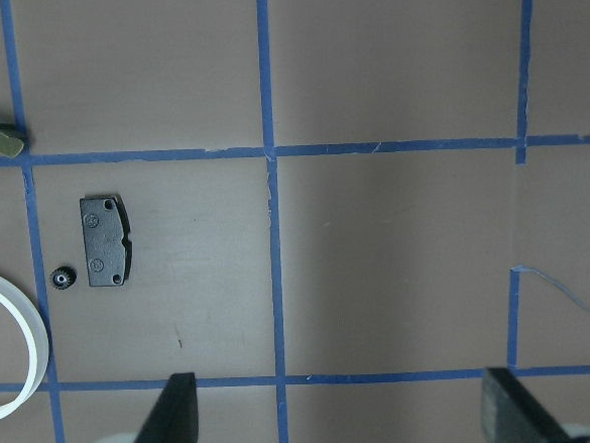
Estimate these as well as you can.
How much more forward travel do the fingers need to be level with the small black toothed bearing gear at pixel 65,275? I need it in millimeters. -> 300 mm more.
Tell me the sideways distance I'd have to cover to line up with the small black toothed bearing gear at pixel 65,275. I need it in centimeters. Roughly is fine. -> Probably 25 cm left.
